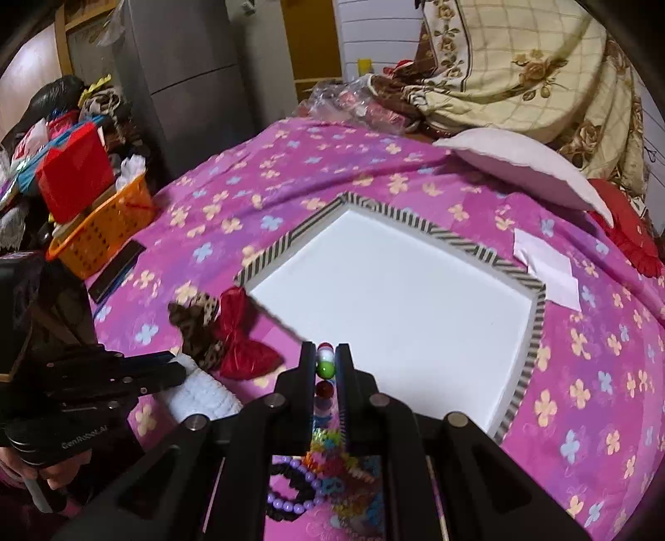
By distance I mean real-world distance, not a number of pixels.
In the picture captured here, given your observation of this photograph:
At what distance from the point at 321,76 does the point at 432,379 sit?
1450 mm

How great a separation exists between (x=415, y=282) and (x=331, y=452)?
216 mm

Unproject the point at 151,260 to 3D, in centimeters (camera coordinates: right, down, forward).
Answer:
(-32.3, -4.5, 40.4)

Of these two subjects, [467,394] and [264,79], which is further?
[264,79]

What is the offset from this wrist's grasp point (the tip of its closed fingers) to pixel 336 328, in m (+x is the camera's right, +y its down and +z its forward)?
(0.016, 0.011, 0.146)

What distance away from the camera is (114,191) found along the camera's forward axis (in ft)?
1.308

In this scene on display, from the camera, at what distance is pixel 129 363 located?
0.141m

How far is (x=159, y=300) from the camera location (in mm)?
338

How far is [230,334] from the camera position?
0.870 feet

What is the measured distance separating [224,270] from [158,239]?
22.4cm

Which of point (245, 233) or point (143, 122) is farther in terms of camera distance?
point (143, 122)

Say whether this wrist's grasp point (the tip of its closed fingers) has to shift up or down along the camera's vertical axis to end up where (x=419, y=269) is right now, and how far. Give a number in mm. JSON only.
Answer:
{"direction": "up", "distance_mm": 56}

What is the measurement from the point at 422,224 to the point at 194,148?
1309mm

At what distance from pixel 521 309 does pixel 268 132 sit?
816mm

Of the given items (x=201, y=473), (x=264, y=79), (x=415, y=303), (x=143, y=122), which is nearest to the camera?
(x=201, y=473)

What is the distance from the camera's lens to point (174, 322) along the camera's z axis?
216 mm

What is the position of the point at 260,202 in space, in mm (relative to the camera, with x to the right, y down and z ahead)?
(-111, -153, 445)

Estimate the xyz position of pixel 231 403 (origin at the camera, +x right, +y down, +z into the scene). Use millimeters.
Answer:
(-66, 87, 164)

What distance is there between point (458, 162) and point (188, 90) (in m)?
1.251

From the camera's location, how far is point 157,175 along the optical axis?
1142 mm

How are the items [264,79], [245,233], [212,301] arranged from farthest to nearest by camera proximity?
[264,79], [245,233], [212,301]

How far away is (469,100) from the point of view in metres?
0.595

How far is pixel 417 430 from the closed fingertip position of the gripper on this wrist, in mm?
73

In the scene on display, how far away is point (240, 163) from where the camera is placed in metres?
0.622

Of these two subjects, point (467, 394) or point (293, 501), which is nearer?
point (293, 501)

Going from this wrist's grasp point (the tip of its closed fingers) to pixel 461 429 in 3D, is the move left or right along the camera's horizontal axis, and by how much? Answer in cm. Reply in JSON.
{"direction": "right", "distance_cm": 4.2}

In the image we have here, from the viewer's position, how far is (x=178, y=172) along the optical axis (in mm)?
1108
